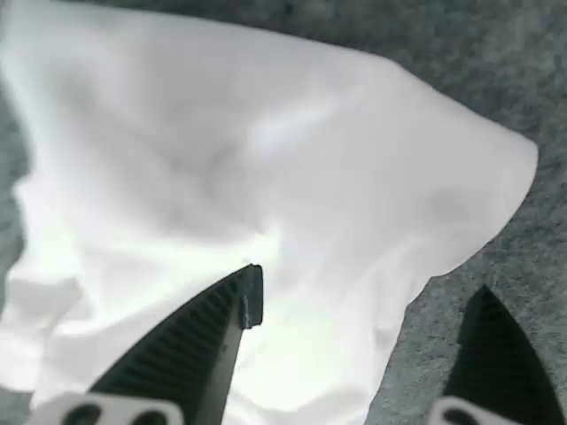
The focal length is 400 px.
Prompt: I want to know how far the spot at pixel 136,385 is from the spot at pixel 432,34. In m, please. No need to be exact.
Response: around 0.12 m

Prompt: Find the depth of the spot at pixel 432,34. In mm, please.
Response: around 113 mm

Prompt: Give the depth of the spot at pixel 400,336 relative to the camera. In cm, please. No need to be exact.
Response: around 18 cm

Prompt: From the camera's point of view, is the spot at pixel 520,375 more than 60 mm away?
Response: yes

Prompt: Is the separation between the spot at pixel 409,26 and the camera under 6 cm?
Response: no

